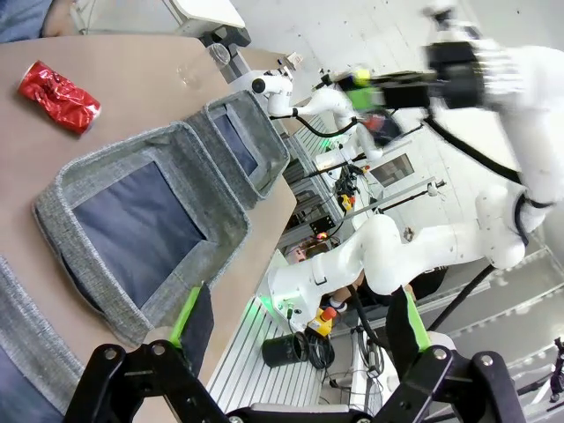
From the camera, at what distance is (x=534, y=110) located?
31.3 centimetres

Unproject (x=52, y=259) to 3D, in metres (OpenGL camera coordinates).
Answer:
(-0.266, -0.050, -0.297)

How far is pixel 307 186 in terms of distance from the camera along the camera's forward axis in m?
1.998

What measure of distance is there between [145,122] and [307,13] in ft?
10.842

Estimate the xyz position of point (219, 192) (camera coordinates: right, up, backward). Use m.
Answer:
(-0.111, 0.039, -0.535)

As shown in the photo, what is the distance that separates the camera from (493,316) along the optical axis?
269.8 cm

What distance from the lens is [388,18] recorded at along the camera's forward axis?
2.914 metres

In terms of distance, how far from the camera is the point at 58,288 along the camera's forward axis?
291 millimetres

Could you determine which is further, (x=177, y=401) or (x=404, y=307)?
(x=404, y=307)

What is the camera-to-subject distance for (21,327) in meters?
0.208

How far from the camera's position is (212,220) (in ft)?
1.835

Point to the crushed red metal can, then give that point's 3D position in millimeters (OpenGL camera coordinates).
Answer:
[57, 84], at (-294, 170, -315)

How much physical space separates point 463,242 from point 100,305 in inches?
28.61

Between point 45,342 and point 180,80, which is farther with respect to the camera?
point 180,80

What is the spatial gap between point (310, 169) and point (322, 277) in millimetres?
1191

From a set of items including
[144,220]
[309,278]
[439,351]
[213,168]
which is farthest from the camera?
[309,278]

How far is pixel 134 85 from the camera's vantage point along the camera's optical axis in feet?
1.732

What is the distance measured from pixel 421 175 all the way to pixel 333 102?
2.219 meters
